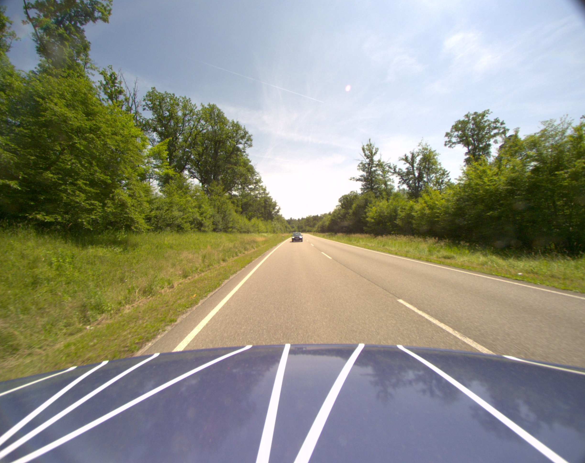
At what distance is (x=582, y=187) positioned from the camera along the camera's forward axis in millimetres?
10495

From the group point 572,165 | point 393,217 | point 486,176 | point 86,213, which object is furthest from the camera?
point 393,217

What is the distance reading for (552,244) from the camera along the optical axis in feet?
42.8

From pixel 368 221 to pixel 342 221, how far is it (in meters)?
18.9

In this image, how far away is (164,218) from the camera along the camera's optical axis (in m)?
15.8

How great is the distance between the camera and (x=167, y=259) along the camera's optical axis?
411 inches

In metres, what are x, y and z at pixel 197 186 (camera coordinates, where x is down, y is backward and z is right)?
(-4.66, -22.83, -10.10)

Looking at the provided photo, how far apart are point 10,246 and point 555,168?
2355 centimetres

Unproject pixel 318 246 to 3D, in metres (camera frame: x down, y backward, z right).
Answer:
(1.69, -23.70, 2.75)

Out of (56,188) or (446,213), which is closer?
(56,188)

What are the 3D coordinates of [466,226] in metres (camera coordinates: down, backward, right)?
(-0.37, -16.46, 12.84)

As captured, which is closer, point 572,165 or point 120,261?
point 120,261

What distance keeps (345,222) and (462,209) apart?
40056mm

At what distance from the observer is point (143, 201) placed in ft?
33.2

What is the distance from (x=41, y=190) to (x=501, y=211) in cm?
2417

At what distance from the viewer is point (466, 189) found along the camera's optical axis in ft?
55.2

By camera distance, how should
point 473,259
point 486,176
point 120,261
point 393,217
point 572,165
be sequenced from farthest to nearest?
1. point 393,217
2. point 486,176
3. point 572,165
4. point 473,259
5. point 120,261

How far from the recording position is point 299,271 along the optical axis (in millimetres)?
9355

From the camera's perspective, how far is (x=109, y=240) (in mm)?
9660

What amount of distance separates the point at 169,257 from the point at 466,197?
20.0 meters

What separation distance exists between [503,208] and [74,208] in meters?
22.9

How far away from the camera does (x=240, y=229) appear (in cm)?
3538

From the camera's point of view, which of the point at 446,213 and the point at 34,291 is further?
the point at 446,213
